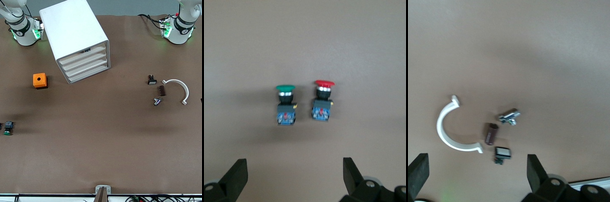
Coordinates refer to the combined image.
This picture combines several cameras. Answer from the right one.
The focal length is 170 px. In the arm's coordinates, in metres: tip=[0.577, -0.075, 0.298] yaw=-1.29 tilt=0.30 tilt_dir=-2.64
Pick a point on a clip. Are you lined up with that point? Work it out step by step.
Clip: pixel (441, 129)
Where the gripper would land: (476, 81)
Gap right in the image ≈ -0.106 m
Gap up in the image ≈ -0.137 m
Image right, in the arm's axes = (cos(yaw), sin(yaw)) = (cos(-1.29), sin(-1.29)) = (0.277, -0.961)
Image up, in the arm's axes = (-sin(yaw), cos(yaw)) = (0.961, 0.277)
Move = gap right × image right + gap up × image up = -0.106 × (0.277, -0.961) + (-0.137) × (0.961, 0.277) = (-0.161, 0.064) m
New position = tip + move = (0.577, -0.075) + (-0.161, 0.064) = (0.416, -0.011) m
Distance to move = √((-0.161)² + 0.064²) = 0.173 m
Lined up (within 0.02 m)? 0.173 ≥ 0.02, so no
